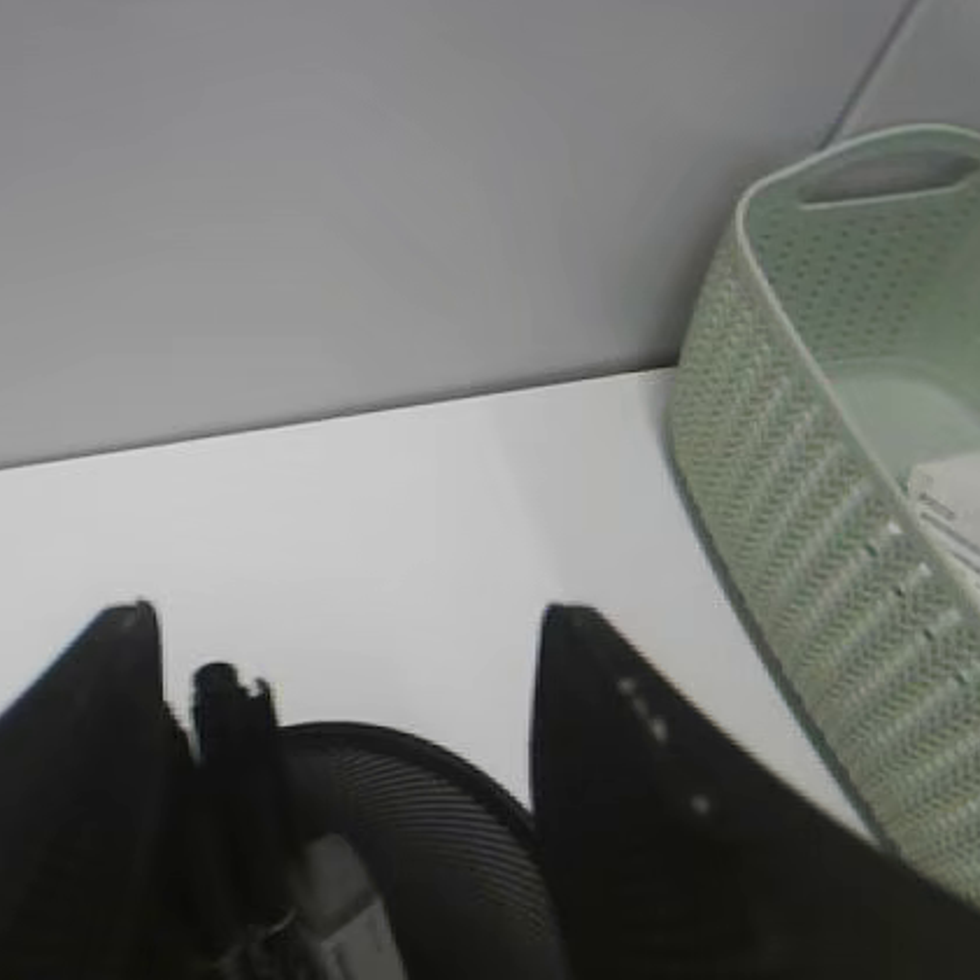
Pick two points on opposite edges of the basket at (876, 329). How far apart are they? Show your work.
Actual size ≈ 18.5 cm
Opposite edges: (867, 138), (867, 811)
Apparent size = 811 - 138 = 673 px
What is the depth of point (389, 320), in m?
0.334
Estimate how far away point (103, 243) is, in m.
0.277
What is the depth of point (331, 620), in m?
0.316
